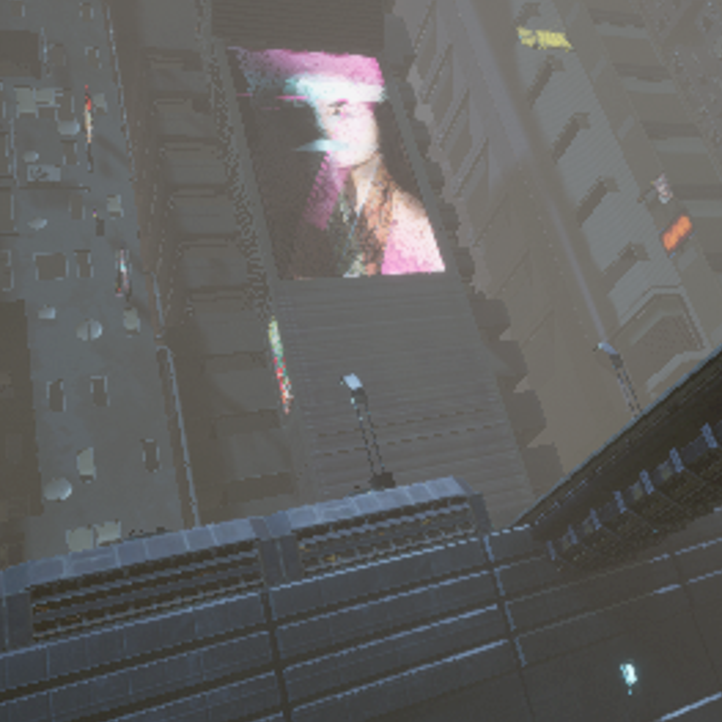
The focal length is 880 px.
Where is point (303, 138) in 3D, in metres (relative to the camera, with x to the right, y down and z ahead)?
(-3.84, -16.75, 66.75)

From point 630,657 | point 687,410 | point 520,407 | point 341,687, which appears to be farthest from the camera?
point 520,407

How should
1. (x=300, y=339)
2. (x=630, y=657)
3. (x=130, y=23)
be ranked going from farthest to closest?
(x=130, y=23) → (x=300, y=339) → (x=630, y=657)

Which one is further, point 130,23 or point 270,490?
point 130,23

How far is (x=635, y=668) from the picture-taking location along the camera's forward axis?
24512 millimetres

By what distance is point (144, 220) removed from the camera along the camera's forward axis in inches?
2093

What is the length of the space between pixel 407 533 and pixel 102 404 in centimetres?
1735

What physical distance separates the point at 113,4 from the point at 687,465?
42941 millimetres

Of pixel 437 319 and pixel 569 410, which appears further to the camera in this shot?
pixel 569 410

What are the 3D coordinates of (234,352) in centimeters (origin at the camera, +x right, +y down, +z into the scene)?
(-525, -56, 4211)

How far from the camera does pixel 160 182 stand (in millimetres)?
46725

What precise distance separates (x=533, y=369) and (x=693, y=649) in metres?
51.1

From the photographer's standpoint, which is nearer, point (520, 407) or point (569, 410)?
point (520, 407)

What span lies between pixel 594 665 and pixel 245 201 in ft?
89.9

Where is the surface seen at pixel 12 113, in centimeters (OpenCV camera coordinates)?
(-1512, -1138, 4323)

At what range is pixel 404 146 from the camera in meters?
47.9

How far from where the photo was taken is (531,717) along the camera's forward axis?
2345 centimetres

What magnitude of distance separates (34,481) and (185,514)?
6.03 m

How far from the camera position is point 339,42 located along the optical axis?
160 feet

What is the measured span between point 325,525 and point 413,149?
2714 cm

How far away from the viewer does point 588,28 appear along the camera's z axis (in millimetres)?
66123

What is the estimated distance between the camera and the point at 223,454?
130ft

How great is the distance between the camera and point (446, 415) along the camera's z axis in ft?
131
